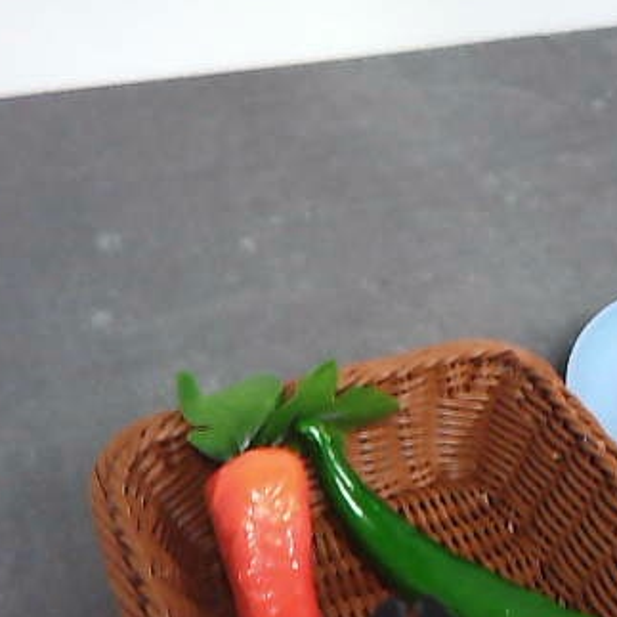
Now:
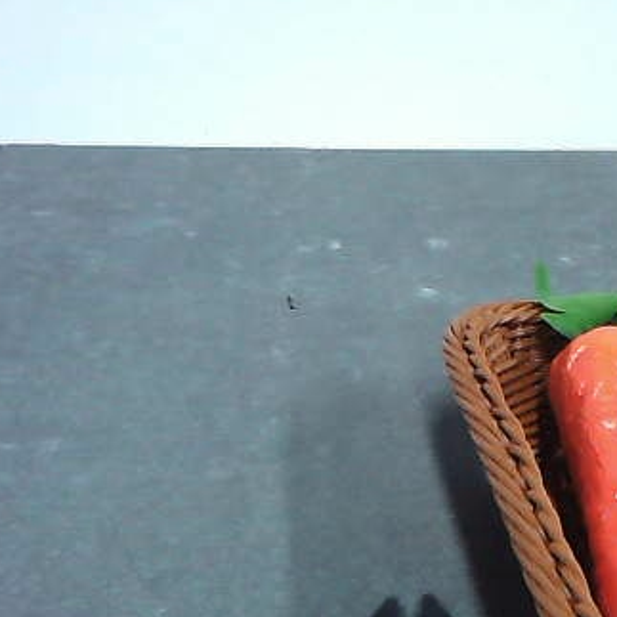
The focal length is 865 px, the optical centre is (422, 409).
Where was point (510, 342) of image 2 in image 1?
[166, 458]
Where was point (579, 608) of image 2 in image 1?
out of view
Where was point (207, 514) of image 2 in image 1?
out of view
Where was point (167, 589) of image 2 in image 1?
out of view
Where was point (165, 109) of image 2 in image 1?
out of view
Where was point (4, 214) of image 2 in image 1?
out of view
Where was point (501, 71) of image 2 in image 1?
out of view
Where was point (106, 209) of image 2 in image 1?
out of view
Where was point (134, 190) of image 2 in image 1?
out of view
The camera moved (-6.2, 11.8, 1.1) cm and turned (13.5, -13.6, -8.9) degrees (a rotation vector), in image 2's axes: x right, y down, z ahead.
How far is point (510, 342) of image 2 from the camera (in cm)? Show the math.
In image 1: (166, 458)
Lens distortion: small
Corrected for the turn = (166, 458) rotated by (-13.5, 13.6, 8.9) degrees = (353, 638)
Shift in y = 638 - 342 = 296 px
Pixels from centre = 638 - 409 = 229 px
Depth = (focal length · move down - pixels from centre · move ahead) / shift = (865 · 11.8 - 229 · 1.1) / 296 = (10207 - 251.9) / 296 = 9955.1 / 296 = 33.6 cm
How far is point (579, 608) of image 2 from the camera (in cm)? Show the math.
In image 1: out of view, so can't triangulate
Depth ≈ 20.4 cm
